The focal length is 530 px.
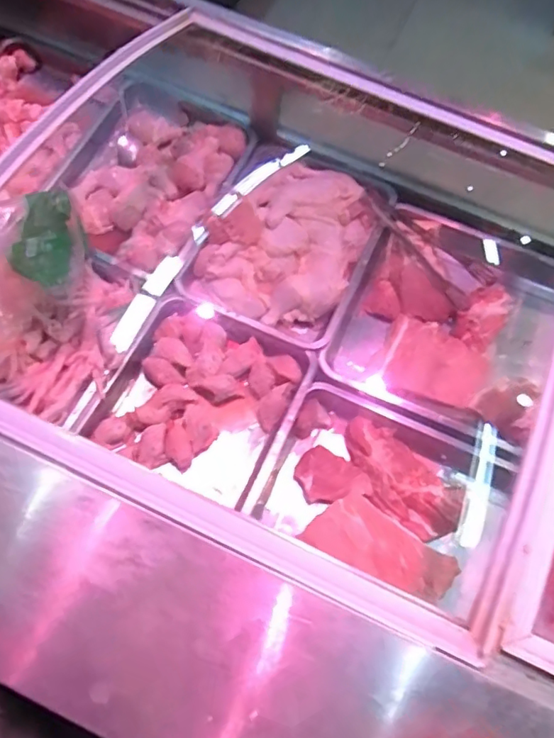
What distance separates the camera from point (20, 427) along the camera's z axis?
1.848 feet

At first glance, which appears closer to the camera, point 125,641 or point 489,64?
point 125,641

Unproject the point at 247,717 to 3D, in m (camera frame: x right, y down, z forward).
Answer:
(-0.026, 0.308, 0.470)

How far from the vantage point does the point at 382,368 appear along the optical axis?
34.71 inches

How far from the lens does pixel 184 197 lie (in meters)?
1.009

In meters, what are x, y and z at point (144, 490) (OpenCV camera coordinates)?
(-0.137, 0.125, 0.548)

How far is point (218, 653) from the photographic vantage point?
489 mm

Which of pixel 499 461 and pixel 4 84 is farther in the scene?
pixel 4 84

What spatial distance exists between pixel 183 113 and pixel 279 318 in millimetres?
499

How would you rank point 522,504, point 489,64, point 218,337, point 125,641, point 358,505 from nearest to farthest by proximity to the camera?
point 125,641, point 522,504, point 358,505, point 218,337, point 489,64

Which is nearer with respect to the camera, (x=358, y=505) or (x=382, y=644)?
(x=382, y=644)

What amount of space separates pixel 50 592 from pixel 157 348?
0.453 m

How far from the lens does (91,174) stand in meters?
1.006

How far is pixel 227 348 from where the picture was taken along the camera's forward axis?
891 mm

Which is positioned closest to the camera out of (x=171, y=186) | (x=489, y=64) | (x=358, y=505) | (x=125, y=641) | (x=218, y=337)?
(x=125, y=641)

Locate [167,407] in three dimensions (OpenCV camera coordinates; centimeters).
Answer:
(-17.2, 6.0, 84.0)

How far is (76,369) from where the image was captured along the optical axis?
818 millimetres

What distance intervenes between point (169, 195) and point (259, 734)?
0.871m

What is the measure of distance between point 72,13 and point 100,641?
3.712 feet

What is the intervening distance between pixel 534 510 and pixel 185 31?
2.907 ft

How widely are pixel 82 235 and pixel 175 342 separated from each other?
0.240 metres

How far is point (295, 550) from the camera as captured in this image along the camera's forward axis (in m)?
0.540

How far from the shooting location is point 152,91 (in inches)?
40.33
